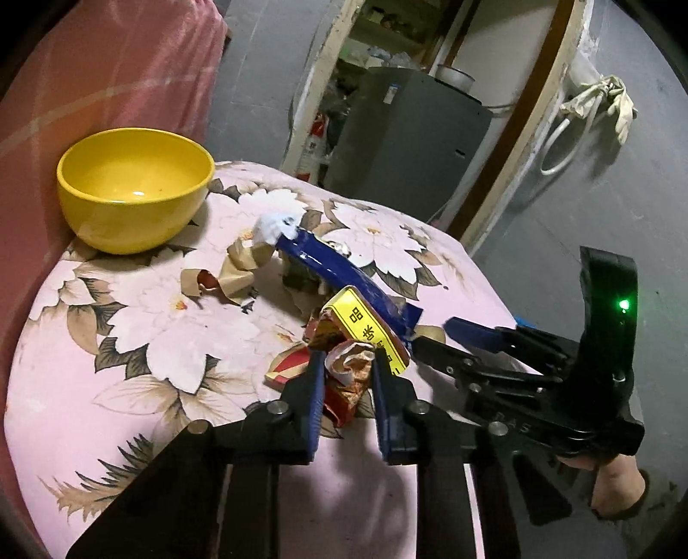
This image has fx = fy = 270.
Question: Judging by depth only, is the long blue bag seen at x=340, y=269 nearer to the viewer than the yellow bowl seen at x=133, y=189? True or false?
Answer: True

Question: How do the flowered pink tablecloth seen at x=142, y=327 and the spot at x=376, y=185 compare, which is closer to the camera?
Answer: The flowered pink tablecloth seen at x=142, y=327

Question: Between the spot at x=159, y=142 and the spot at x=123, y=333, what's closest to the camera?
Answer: The spot at x=123, y=333

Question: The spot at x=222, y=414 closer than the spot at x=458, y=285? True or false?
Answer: True

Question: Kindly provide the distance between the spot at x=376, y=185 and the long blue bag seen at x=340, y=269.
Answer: ~103.8 centimeters

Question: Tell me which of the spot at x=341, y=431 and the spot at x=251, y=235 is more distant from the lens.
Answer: The spot at x=251, y=235

